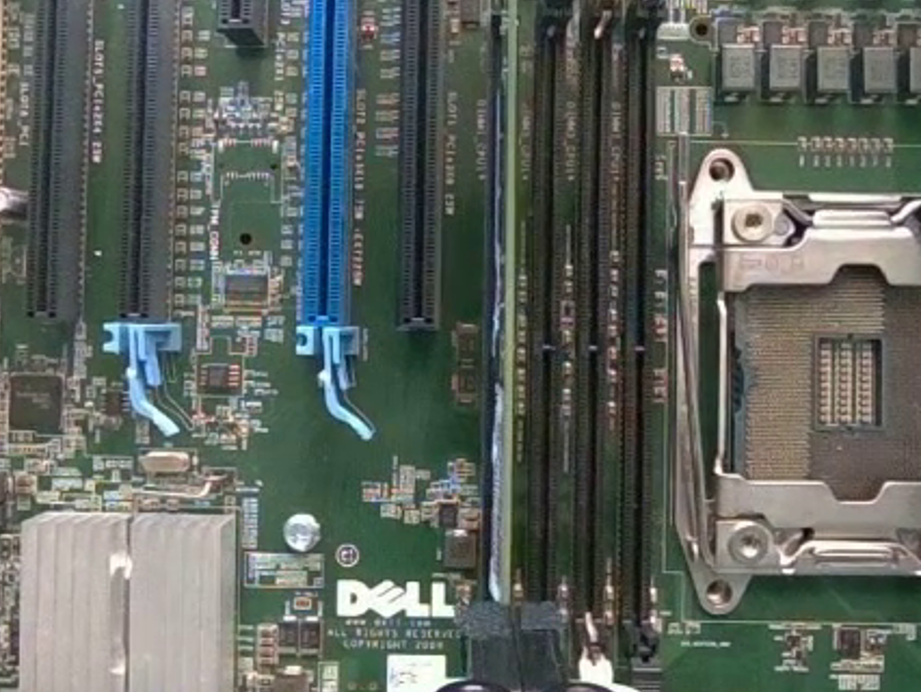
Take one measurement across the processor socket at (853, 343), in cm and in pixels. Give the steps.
Physical size ~ 8.3 cm
Endpoints: (851, 573), (855, 194)
Apparent size = sqrt((855 - 851)**2 + (573 - 194)**2) = 379 px
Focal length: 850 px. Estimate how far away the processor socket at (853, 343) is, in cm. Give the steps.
Distance = focal length * physical size / apparent size = 850 * 8.3 / 379 = 18.6 cm
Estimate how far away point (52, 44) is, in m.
0.189
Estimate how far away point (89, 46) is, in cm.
19.5
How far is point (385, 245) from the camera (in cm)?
19.3
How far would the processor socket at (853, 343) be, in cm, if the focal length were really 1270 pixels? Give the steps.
Distance = focal length * physical size / apparent size = 1270 * 8.3 / 379 = 27.8 cm
